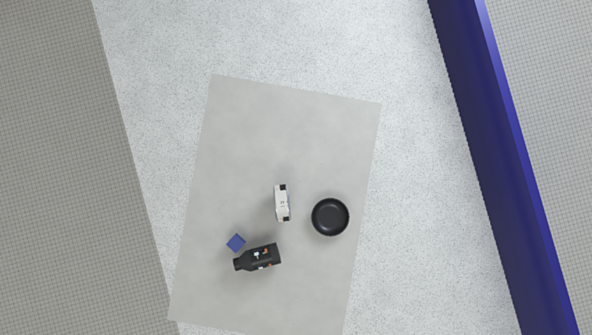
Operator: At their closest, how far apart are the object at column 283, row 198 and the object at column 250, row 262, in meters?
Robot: 0.051 metres
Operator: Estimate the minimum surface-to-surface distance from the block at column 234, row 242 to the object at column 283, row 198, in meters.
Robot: 0.092 metres
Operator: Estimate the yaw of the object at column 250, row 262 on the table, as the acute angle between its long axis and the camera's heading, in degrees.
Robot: 73 deg
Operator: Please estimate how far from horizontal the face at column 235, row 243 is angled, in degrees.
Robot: 0 deg
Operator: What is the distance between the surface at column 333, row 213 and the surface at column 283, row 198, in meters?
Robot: 0.146 metres
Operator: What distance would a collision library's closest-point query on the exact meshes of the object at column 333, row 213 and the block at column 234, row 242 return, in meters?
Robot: 0.163 metres
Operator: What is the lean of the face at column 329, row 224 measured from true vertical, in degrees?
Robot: 87 deg
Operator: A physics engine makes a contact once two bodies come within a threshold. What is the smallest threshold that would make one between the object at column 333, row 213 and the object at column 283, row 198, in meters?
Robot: 0.046 metres
